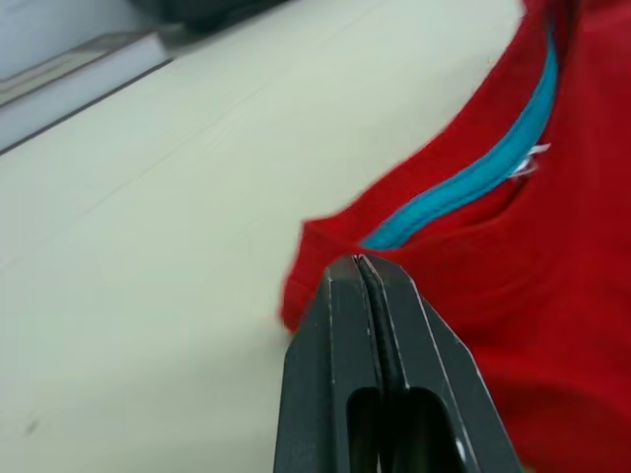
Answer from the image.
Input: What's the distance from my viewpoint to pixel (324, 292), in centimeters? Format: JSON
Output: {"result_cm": 7.2}
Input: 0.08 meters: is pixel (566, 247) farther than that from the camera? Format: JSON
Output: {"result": true}
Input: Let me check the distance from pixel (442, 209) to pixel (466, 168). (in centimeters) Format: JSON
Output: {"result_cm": 2.4}
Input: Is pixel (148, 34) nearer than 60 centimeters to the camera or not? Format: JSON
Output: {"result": true}
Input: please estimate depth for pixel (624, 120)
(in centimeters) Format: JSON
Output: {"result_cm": 15.0}
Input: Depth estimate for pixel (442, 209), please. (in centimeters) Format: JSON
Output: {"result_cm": 12.7}
